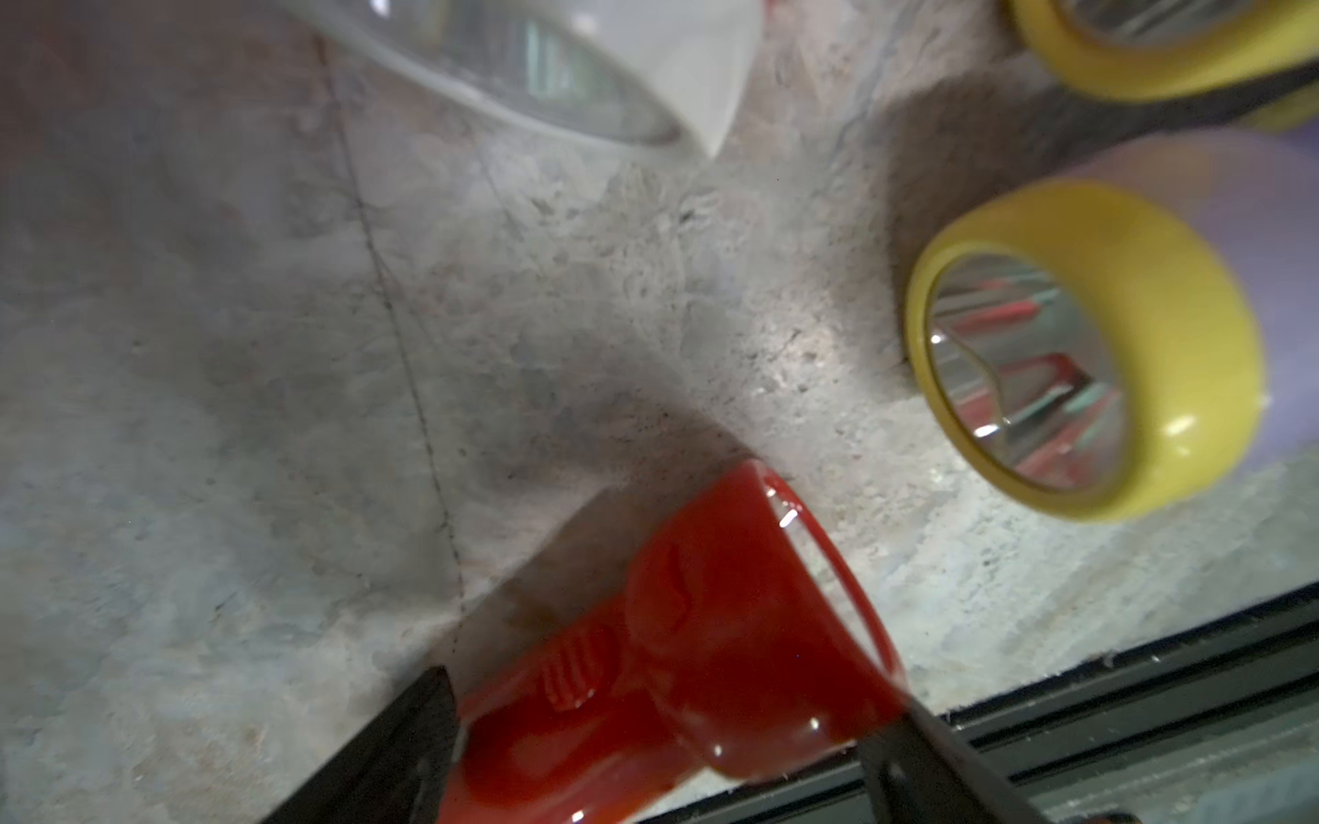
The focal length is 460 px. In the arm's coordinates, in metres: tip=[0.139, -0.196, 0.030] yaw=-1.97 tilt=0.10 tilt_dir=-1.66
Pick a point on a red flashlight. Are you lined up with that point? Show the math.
Red flashlight: pixel (714, 643)
Where the gripper would land: (651, 682)
Error right in the picture ~ 0.009 m
Error up in the picture ~ 0.021 m
Picture right, in the arm's axes = (cos(yaw), sin(yaw)) = (cos(-1.97), sin(-1.97)) = (-0.389, -0.921)
Picture up, in the arm's axes = (-sin(yaw), cos(yaw)) = (0.921, -0.389)
Move = error right * picture right + error up * picture up = 0.009 * (-0.389, -0.921) + 0.021 * (0.921, -0.389) = (0.016, -0.016) m
New position = tip + move = (0.139, -0.196) + (0.016, -0.016) = (0.155, -0.212) m
Length of the move = sqrt(0.016**2 + (-0.016)**2) = 0.023 m
Lined up (within 0.02 m)? 0.023 >= 0.02, so no
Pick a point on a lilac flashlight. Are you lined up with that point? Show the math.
Lilac flashlight: pixel (1142, 356)
Where the gripper would land: (651, 682)
Error right in the picture ~ 0.063 m
Error up in the picture ~ 0.068 m
Picture right, in the arm's axes = (cos(yaw), sin(yaw)) = (cos(-1.97), sin(-1.97)) = (-0.389, -0.921)
Picture up, in the arm's axes = (-sin(yaw), cos(yaw)) = (0.921, -0.389)
Move = error right * picture right + error up * picture up = 0.063 * (-0.389, -0.921) + 0.068 * (0.921, -0.389) = (0.038, -0.084) m
New position = tip + move = (0.139, -0.196) + (0.038, -0.084) = (0.177, -0.280) m
Length of the move = sqrt(0.038**2 + (-0.084)**2) = 0.092 m
Lined up (within 0.02 m)? 0.092 >= 0.02, so no
